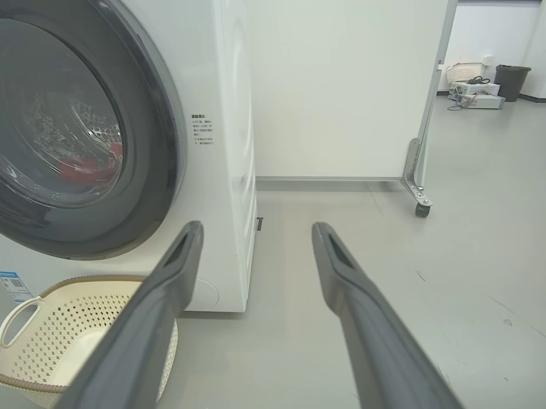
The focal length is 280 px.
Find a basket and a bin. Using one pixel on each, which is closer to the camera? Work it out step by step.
Basket: pixel (35, 362), depth ≈ 50.7 cm
Bin: pixel (511, 75), depth ≈ 236.9 cm
Compare the depths: 50.7 < 236.9
Closer to the camera: basket
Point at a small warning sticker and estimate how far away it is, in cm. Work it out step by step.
Pixel: (10, 280)
Edges: (3, 271), (25, 300)
Size in the image = √((25 − 3)² + (300 − 271)²) = 36 px
Real size ≈ 8.7 cm
Distance = focal length × real size / size in the image = 280 × 8.7 / 36 = 67.7 cm
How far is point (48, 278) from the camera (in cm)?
60.8
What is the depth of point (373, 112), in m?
0.950
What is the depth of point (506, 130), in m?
1.752
